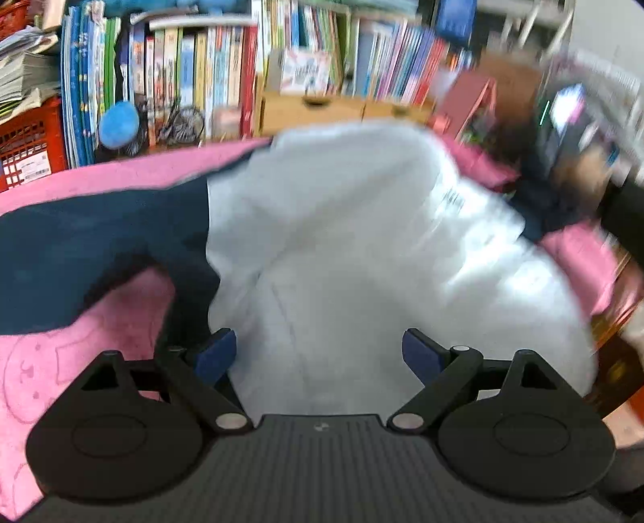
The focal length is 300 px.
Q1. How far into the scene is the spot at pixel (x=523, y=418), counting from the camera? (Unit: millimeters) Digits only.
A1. 50

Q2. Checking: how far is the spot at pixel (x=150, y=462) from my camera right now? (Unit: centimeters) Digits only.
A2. 4.0

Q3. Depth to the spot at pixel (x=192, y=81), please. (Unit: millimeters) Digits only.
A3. 436

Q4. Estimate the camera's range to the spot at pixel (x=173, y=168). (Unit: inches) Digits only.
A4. 15.1

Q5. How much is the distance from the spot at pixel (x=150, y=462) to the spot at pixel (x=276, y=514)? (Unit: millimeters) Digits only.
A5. 26

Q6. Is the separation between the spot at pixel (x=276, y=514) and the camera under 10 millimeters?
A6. nope

